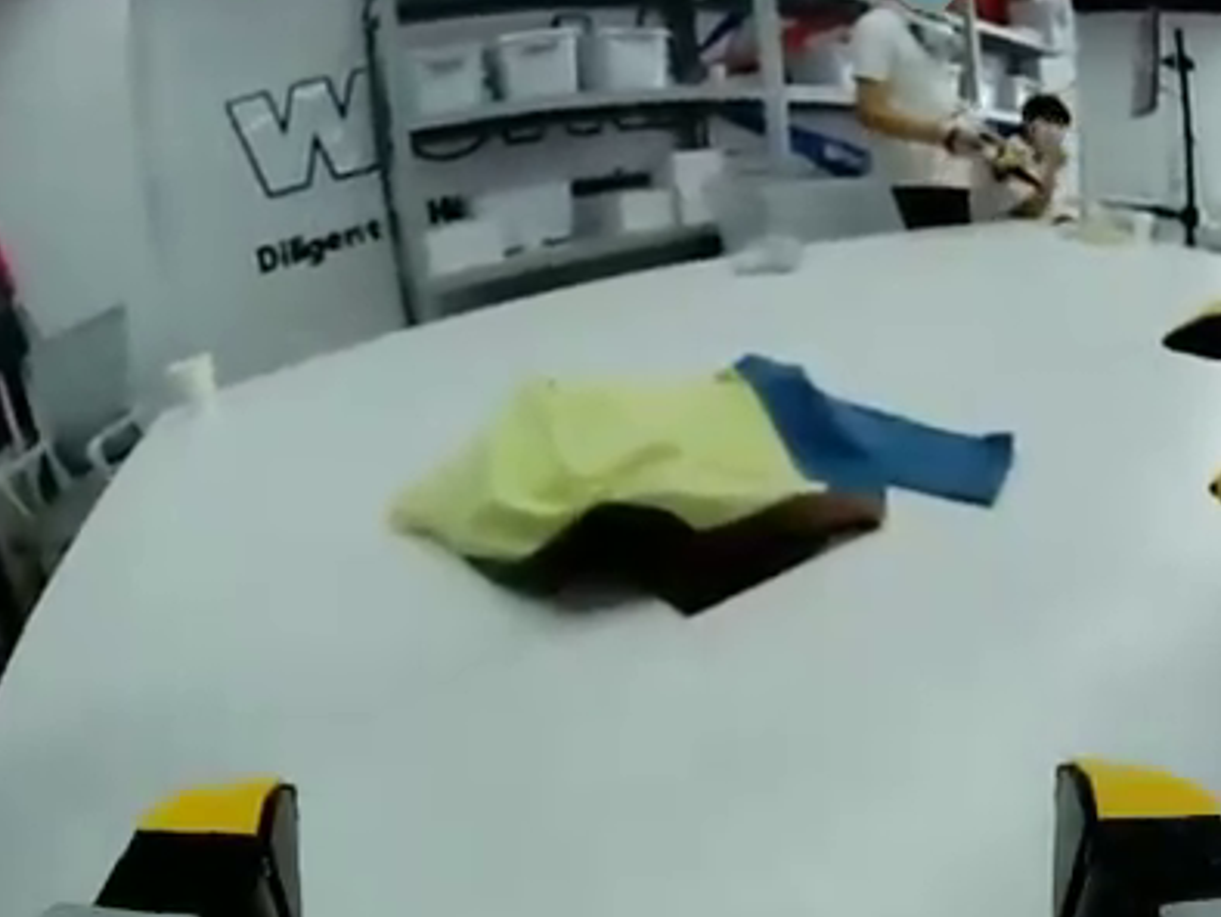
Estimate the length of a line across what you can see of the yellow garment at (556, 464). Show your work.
True span ≈ 24.8 cm
Opposite edges: (408, 489), (772, 430)
Span in pixels = √((772 - 408)² + (489 - 430)²) = 369 px
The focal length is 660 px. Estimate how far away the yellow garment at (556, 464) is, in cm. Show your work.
Depth = focal length × true span / span in pixels = 660 × 24.8 / 369 = 44.4 cm
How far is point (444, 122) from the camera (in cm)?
179.9
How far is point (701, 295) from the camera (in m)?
0.963
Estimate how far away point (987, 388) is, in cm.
52.7
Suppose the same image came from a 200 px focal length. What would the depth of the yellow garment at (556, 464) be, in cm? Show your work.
Depth = focal length × true span / span in pixels = 200 × 24.8 / 369 = 13.4 cm
